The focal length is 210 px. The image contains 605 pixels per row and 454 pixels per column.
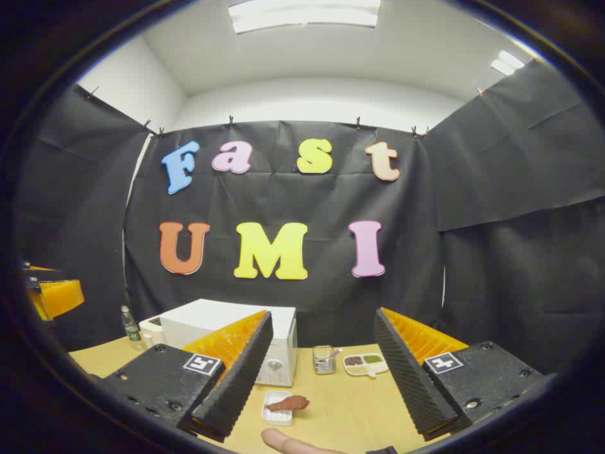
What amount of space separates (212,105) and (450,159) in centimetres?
218.3

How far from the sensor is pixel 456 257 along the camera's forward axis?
783 millimetres

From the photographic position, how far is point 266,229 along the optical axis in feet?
3.340

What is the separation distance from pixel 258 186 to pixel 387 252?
777 millimetres

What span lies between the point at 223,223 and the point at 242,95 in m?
1.634

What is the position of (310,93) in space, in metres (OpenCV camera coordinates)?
(0.045, -1.428, 1.541)

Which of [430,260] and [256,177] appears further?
[256,177]

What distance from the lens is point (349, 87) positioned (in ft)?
5.073

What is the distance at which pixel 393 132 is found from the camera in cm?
109.0

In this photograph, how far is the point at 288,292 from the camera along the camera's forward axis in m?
0.937

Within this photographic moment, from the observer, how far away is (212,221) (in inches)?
39.38

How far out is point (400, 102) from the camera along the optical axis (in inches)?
57.23

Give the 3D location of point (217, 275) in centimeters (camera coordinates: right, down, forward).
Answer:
(-43.7, 27.9, 95.8)

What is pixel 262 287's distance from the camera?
3.114ft

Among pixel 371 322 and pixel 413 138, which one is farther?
pixel 413 138

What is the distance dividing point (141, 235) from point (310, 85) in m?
2.030

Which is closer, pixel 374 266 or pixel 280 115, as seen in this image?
pixel 374 266
